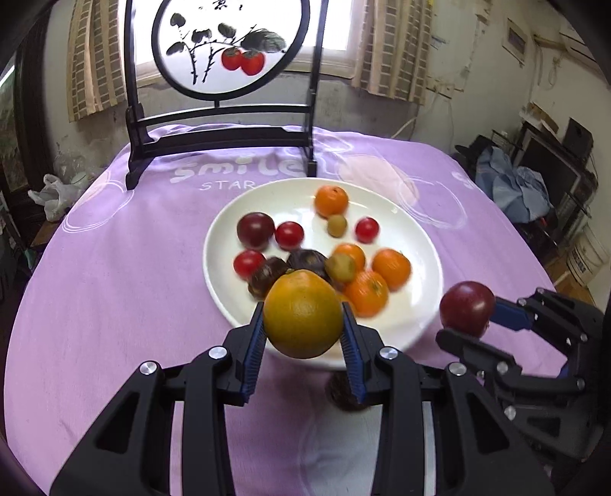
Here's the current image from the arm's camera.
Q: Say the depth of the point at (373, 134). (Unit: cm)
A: About 102.0 cm
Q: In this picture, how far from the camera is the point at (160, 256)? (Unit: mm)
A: About 239 mm
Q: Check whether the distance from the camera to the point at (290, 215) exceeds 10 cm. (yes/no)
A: Yes
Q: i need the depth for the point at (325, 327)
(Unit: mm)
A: About 93 mm
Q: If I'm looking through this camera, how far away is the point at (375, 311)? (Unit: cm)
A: About 19.9 cm
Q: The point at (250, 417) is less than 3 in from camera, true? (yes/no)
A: No
